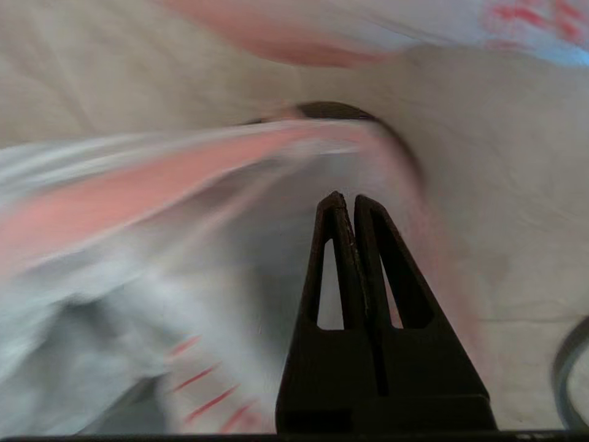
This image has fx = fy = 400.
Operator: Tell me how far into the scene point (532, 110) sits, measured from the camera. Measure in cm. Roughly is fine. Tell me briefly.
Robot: Close to 29 centimetres.
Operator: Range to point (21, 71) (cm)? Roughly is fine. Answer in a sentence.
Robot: That's 52 centimetres.
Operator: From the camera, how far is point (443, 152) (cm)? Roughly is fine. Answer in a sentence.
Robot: It's roughly 34 centimetres from the lens.
